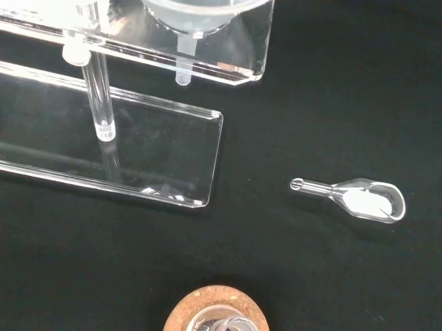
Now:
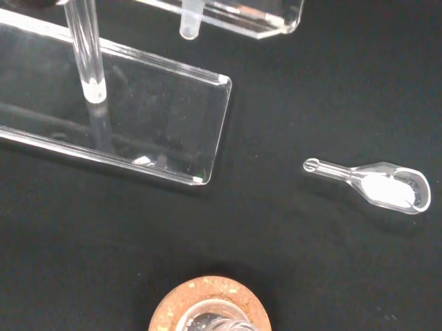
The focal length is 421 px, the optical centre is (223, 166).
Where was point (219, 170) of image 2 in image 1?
[217, 193]
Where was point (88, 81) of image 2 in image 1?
[100, 123]
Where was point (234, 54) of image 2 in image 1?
[224, 91]
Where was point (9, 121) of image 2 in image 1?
[33, 161]
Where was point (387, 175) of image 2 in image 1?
[364, 189]
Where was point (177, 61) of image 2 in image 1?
[175, 101]
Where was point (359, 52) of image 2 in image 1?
[334, 83]
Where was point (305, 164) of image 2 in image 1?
[291, 183]
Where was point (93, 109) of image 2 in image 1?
[104, 147]
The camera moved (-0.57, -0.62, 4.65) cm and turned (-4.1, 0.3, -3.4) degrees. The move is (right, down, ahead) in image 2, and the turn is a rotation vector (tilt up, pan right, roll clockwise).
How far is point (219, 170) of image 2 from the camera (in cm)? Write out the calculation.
Same point in image 1: (217, 193)
Lens distortion: small
Corrected for the turn = (217, 193) rotated by (4.1, -0.3, 3.4) degrees = (214, 162)
Parallax in y = 162 - 170 = -8 px, too small to triangulate
Estimated depth ≈ 32.9 cm
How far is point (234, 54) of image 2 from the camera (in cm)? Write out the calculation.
Same point in image 1: (224, 91)
Lens distortion: small
Corrected for the turn = (224, 91) rotated by (4.1, -0.3, 3.4) degrees = (227, 60)
Parallax in x = 227 - 234 = -7 px, too small to triangulate
Estimated depth ≈ 36.4 cm
